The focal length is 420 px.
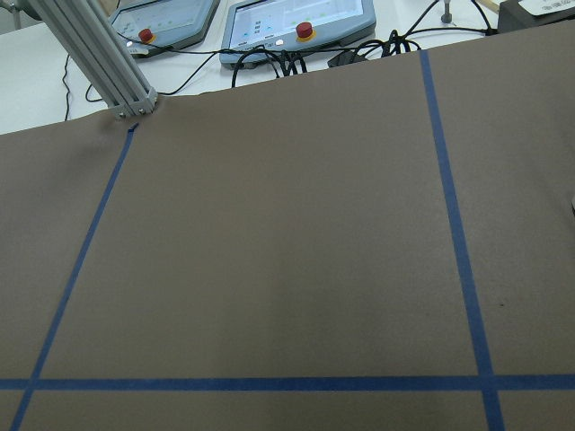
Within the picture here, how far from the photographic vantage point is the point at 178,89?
0.814 meters

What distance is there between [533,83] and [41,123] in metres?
0.921

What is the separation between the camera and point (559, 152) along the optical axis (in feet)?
1.241

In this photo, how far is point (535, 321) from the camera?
30.1 centimetres

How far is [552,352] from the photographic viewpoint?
28.6cm

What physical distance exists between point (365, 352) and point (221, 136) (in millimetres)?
325

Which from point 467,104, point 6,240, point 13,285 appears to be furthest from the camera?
point 6,240

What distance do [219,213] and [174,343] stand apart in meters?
0.143

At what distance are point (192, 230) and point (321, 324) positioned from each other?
0.181 m

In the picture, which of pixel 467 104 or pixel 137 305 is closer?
pixel 137 305

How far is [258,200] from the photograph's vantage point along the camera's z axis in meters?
0.446

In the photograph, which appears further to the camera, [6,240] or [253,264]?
[6,240]

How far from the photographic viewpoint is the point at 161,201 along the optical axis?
0.487m

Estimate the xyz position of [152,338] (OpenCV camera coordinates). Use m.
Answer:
(-0.125, 0.114, 0.380)

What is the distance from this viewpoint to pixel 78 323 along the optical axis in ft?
1.358

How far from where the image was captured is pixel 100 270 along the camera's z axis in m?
0.449

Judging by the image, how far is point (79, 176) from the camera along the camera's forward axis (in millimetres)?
560

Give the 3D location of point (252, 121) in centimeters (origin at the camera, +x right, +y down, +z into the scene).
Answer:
(-4.6, -11.7, 52.7)

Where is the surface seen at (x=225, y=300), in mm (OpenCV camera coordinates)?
(-59, 80, 384)

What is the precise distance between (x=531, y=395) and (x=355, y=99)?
0.351 meters

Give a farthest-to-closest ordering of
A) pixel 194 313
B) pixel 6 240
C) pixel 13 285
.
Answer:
pixel 6 240 > pixel 13 285 > pixel 194 313

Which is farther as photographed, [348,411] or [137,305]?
[137,305]

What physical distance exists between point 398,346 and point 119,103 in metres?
0.490
